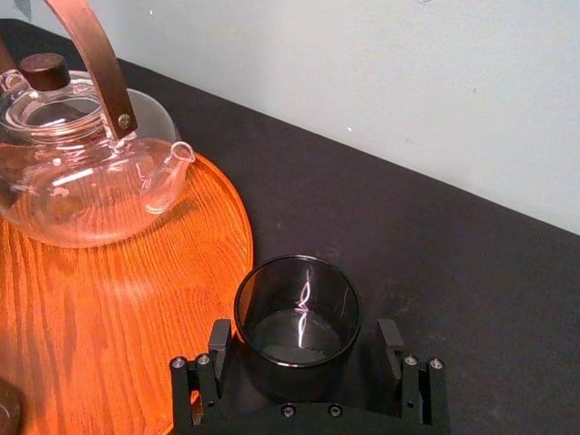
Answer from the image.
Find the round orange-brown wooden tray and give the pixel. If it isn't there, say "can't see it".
column 202, row 240
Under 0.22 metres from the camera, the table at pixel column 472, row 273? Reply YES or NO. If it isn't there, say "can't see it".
NO
